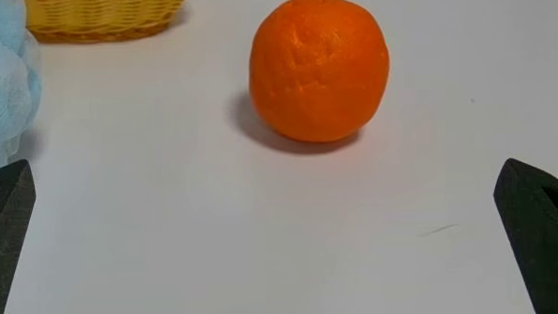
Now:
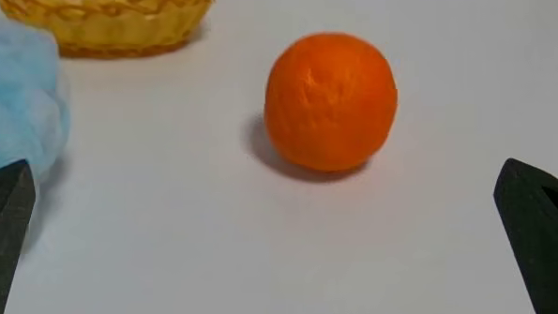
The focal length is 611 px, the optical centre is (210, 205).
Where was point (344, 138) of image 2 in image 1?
[334, 103]
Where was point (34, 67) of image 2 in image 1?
out of view
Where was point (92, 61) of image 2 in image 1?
[69, 45]
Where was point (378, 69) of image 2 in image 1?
[368, 30]
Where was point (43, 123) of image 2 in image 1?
[8, 80]
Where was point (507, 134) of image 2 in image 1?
[504, 106]
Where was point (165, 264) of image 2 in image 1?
[144, 238]
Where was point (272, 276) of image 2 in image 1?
[261, 248]
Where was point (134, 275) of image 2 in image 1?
[111, 249]
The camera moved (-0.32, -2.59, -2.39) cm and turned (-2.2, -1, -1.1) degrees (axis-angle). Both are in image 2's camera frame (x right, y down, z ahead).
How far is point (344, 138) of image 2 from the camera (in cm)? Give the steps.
Same point in image 1: (334, 103)
Lens distortion: small
Corrected for the turn = (334, 103) rotated by (2.2, 1, 1.1) degrees = (348, 81)
Shift in y = 81 − 138 = -57 px
Pixels from centre = 81 − 205 = -124 px
Depth = (focal length × move down − pixels from centre × move ahead) ÷ shift = (611 × (-2.59) − (-124) × (-2.39)) ÷ (-57) = (-1582.49 − 296.36) ÷ (-57) = -1878.85 ÷ (-57) = 33.0 cm
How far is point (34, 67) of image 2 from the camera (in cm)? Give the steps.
Same point in image 1: out of view, so can't triangulate
Depth by eye ≈ 29.2 cm
